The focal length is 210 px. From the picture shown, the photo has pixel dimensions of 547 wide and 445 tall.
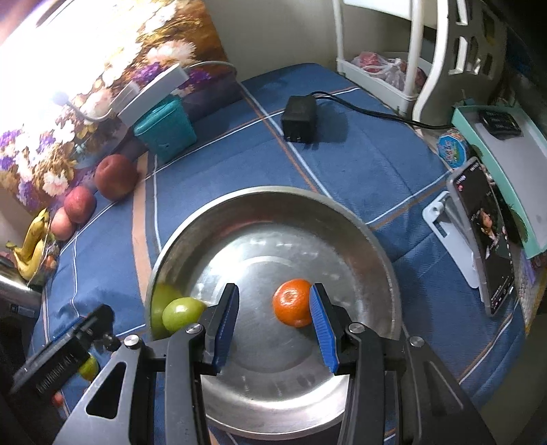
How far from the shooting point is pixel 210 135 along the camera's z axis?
11.96 inches

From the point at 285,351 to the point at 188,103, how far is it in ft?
1.32

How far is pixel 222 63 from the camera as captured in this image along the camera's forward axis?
25.1 cm

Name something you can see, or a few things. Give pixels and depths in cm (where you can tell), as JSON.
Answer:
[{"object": "green fruit", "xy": [183, 313], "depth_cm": 16.8}, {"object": "stand", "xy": [464, 258]}, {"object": "small orange", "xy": [292, 301], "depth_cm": 15.7}, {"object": "steel bowl", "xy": [342, 212], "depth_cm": 17.9}, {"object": "black charger", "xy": [299, 118], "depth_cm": 22.7}]

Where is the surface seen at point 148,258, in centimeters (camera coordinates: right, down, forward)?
(-15.8, 3.0, 23.3)

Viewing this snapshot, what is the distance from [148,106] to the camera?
8.80 inches

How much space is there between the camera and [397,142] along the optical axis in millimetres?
236

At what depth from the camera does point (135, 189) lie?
29.2 centimetres

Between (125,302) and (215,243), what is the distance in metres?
0.15

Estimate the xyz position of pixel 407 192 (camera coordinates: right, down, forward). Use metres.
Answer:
(0.158, -0.051, 0.208)

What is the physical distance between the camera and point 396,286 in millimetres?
146

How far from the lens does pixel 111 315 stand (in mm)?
208

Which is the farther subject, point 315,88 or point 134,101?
point 315,88

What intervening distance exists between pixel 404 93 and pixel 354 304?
1.232ft

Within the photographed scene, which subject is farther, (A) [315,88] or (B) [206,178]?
(A) [315,88]

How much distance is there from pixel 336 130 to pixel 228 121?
0.579 ft

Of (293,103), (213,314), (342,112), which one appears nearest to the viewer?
(213,314)

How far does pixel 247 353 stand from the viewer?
0.584 ft
